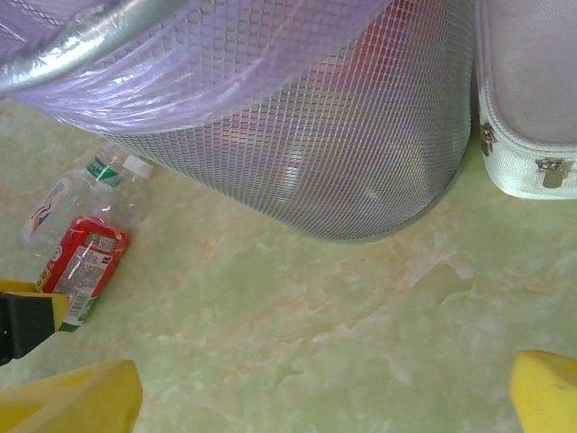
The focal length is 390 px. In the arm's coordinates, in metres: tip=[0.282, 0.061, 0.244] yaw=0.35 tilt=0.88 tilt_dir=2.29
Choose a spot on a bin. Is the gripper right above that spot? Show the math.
Bin: pixel (324, 131)
Going straight down, the gripper lands at: (447, 369)
Offset right in the image ≈ -0.016 m
Offset up in the image ≈ 0.101 m
Image right, in the arm's axes = (cos(yaw), sin(yaw)) = (cos(0.35), sin(0.35)) = (0.939, 0.343)
Image up, in the arm's axes = (-sin(yaw), cos(yaw)) = (-0.343, 0.939)
Move = offset right × image right + offset up × image up = -0.016 × (0.939, 0.343) + 0.101 × (-0.343, 0.939) = (-0.050, 0.089) m
New position = tip + move = (0.282, 0.061) + (-0.050, 0.089) = (0.232, 0.150) m
Length of the move = √((-0.050)² + 0.089²) = 0.102 m
Lined up (within 0.02 m)? 0.102 ≥ 0.02, so no
